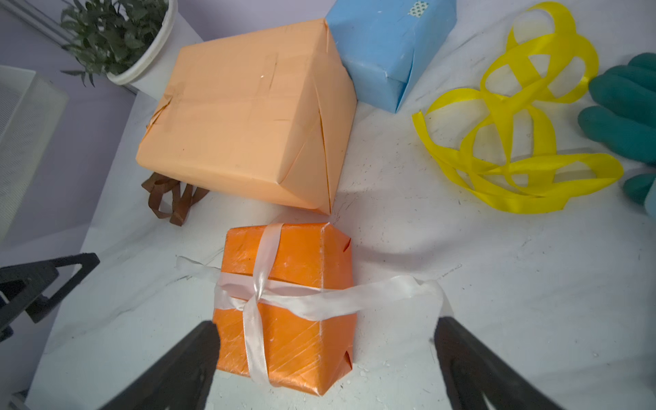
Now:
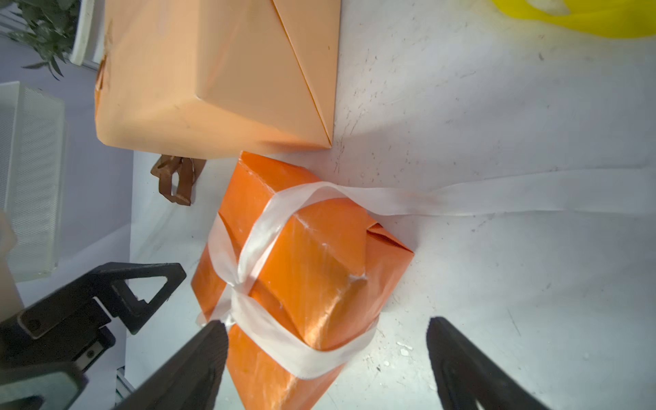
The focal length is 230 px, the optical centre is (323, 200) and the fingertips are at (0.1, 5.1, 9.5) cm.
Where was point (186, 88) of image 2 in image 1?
[269, 175]
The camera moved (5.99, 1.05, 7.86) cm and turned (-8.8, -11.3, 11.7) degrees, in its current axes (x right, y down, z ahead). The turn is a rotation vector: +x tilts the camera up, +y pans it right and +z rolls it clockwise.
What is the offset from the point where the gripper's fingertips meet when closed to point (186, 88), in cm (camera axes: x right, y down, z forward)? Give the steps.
Match in image 1: (269, 175)
Lens distortion: small
With the camera's turn undone = (269, 175) rotated by (8.8, 11.3, -11.7) degrees = (307, 147)
Disparity in x = 307 − 186 = 121 px
Pixels from centre = 307 − 323 = -16 px
Depth = (focal length × move right − pixels from centre × move ahead) ÷ disparity = (230 × 5.99 − (-16) × 7.86) ÷ 121 = (1377.7 − (-125.76)) ÷ 121 = 1503.46 ÷ 121 = 12.4 cm
Right of the camera ≈ -7.4 cm
Down from the camera ≈ -5.7 cm
Offset = (right, down, depth) − fingertips = (-7.4, -5.7, 12.4) − (0.1, 5.1, 9.5) = (-7.5, -10.8, 2.9) cm
Between the fingers? no
